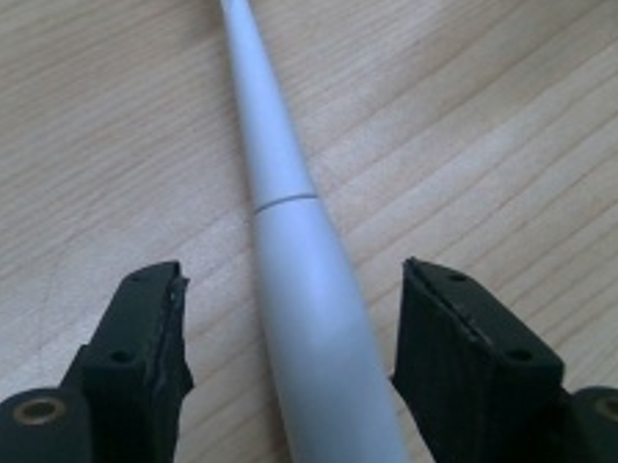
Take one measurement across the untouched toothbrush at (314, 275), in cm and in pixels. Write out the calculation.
Real span ≈ 2.2 cm
Edge pixels: (256, 289), (350, 267)
Apparent span = √((350 − 256)² + (289 − 267)²) = 97 px
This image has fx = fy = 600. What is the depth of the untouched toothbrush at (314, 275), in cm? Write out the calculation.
Depth = focal length × real span ÷ apparent span = 600 × 2.2 ÷ 97 = 13.6 cm
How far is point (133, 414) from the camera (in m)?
0.075
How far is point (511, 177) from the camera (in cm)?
15.8
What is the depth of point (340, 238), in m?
0.154
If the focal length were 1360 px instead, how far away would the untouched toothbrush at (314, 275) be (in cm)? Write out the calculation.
Depth = focal length × real span ÷ apparent span = 1360 × 2.2 ÷ 97 = 30.8 cm
